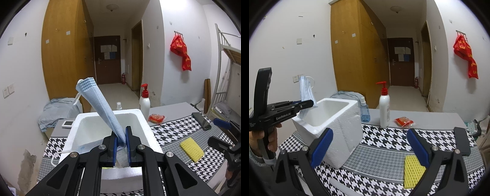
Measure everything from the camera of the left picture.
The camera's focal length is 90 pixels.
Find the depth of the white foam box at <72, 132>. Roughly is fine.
17 centimetres.
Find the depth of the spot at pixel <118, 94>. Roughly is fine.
274 centimetres.
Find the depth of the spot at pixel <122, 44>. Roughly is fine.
316 centimetres.
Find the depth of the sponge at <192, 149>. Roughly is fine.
25 centimetres.
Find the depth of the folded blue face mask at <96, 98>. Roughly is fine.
9 centimetres.
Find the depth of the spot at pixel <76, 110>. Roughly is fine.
117 centimetres.
